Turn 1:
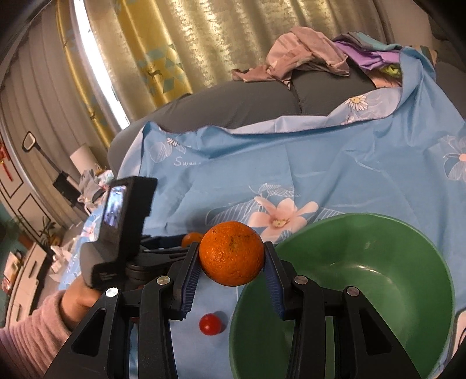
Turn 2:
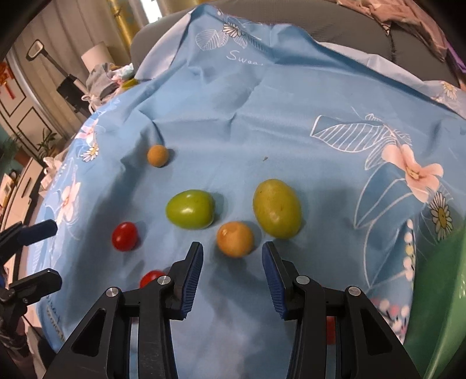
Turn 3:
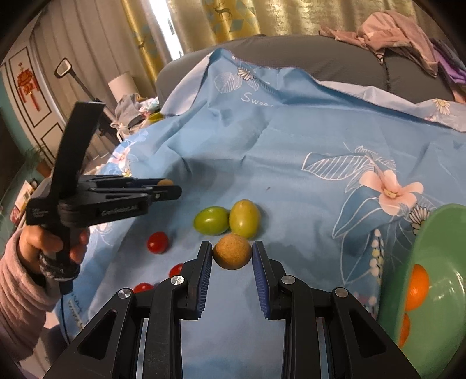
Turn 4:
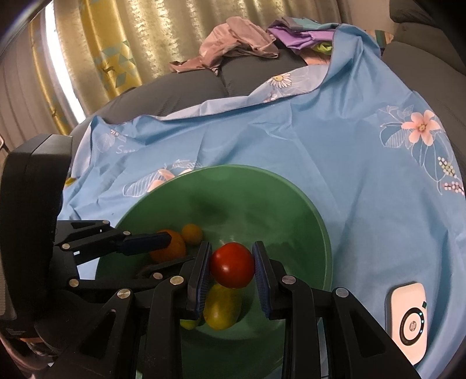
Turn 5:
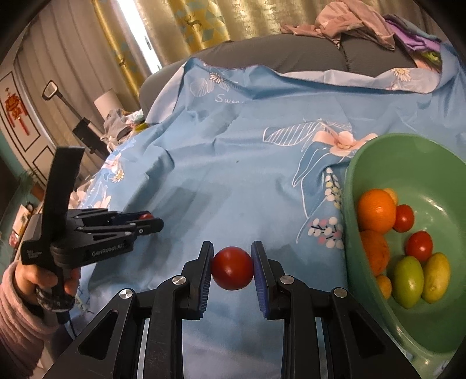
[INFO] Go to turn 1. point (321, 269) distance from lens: 176 mm
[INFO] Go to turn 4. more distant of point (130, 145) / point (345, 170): Point (130, 145)
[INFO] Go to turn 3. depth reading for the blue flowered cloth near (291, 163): 222 mm
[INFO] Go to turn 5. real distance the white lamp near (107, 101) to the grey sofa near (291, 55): 1081 mm
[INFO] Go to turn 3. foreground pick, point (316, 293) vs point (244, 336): Point (316, 293)
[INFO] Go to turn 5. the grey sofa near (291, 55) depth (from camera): 372 mm
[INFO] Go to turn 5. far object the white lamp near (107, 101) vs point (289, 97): The white lamp near (107, 101)
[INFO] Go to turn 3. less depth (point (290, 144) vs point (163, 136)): Point (290, 144)
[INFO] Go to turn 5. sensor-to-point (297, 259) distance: 148 mm
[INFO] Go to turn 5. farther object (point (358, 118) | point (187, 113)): Point (187, 113)
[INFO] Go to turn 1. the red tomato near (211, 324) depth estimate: 169 mm
